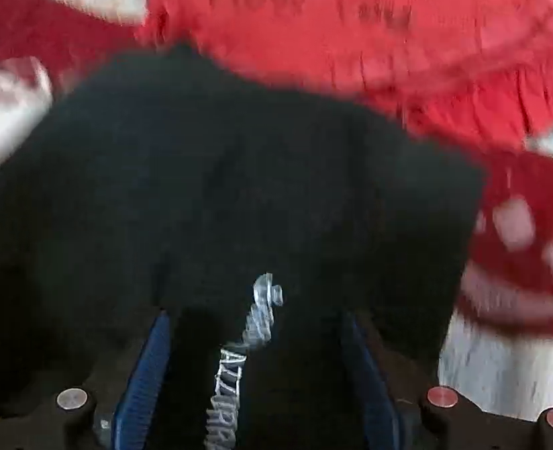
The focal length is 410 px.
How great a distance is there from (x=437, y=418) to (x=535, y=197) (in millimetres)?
168

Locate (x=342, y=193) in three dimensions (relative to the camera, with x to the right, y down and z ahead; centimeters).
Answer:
(2.3, -1.1, 14.1)

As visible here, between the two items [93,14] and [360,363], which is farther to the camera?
[93,14]

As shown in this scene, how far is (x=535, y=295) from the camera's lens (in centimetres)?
15.6

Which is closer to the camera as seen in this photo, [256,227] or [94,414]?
[94,414]

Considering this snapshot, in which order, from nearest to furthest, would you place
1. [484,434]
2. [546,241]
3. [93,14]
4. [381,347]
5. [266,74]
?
1. [484,434]
2. [381,347]
3. [546,241]
4. [266,74]
5. [93,14]

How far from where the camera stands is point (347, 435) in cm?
11.4

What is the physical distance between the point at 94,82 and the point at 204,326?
0.13 meters

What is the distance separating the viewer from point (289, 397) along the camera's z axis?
0.12 meters

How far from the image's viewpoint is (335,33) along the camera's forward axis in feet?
0.72

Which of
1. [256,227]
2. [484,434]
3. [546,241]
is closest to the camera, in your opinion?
[484,434]

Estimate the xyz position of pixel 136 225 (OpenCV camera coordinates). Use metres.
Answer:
(-0.050, 0.000, 0.142)

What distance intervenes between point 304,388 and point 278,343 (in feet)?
0.05

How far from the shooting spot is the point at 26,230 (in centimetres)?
13.9

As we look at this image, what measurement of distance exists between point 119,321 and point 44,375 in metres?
0.04

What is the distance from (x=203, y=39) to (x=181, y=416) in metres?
0.24

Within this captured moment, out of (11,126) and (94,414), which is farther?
(11,126)

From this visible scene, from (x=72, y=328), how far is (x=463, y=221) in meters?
0.14

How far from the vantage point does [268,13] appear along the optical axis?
0.23m

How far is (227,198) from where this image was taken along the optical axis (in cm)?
14.4

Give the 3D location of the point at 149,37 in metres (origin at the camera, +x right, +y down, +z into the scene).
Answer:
(-0.102, -0.152, 0.299)

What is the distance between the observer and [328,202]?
140mm

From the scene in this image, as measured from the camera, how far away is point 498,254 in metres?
0.17
